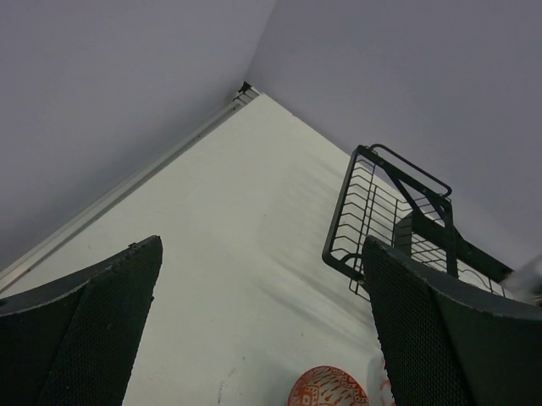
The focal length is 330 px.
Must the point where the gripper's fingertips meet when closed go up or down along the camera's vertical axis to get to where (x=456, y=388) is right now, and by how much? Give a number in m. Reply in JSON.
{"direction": "down", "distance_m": 0.017}

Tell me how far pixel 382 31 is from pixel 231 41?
0.28 m

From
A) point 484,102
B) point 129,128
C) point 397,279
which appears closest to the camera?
point 397,279

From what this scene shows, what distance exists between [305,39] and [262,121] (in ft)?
0.63

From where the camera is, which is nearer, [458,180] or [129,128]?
[129,128]

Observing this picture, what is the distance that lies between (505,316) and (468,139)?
2.351ft

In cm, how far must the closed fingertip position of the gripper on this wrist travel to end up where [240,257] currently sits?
36.2

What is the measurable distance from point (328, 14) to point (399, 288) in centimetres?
67.1

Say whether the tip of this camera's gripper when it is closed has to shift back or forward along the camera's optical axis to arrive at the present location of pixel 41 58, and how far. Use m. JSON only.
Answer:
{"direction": "forward", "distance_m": 0.133}

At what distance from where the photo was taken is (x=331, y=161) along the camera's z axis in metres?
0.74

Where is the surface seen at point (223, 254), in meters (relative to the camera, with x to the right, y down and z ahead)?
(-0.079, 0.073, 0.496)

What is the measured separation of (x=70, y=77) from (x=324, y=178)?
48.9 centimetres

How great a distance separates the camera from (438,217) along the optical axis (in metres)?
0.67

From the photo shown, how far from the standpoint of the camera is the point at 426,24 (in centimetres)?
58.4

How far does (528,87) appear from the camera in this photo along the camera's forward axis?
57.6cm

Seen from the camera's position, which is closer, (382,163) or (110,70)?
(110,70)

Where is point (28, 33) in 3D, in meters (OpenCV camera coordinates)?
(-0.195, -0.135, 0.257)

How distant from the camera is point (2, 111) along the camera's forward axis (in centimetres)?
27.9

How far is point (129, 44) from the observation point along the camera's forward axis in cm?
36.7

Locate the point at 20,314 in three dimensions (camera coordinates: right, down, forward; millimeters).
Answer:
(-56, 24, 71)

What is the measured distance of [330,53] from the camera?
682 mm

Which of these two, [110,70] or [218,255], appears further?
[218,255]

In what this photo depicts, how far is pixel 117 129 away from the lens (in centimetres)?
45.4

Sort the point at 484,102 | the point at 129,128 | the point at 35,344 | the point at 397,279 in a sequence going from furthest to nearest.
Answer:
the point at 484,102 → the point at 129,128 → the point at 397,279 → the point at 35,344

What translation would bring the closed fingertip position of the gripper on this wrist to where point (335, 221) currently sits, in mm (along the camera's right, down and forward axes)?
(87, -4, 291)

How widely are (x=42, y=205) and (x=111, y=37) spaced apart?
0.22 meters

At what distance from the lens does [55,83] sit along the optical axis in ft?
1.02
